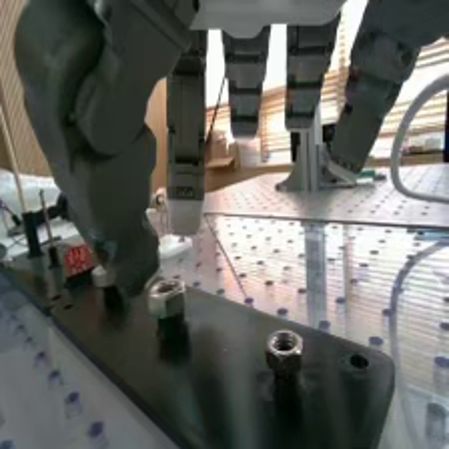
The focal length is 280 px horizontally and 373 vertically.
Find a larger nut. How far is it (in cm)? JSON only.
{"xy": [283, 347], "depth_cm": 10.3}
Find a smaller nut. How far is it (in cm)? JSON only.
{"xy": [165, 297], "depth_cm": 13.4}
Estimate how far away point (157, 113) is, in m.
3.018
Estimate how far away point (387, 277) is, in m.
0.176
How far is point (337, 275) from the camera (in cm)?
18.8
